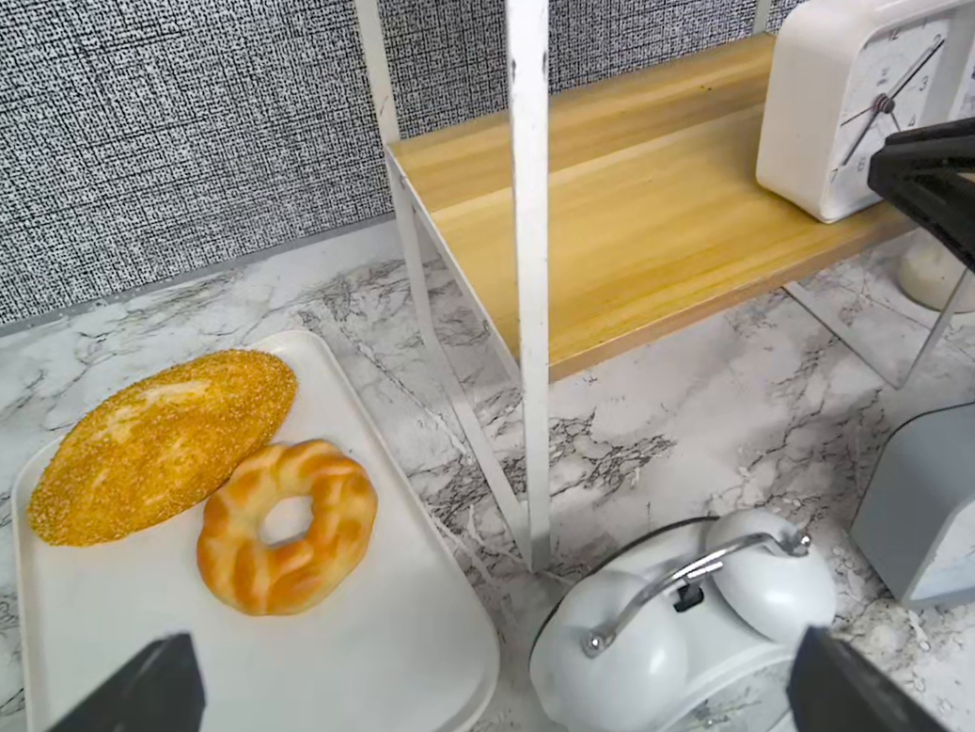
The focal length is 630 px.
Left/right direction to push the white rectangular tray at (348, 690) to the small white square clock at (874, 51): right.
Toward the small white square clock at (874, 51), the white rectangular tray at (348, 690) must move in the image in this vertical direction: up.
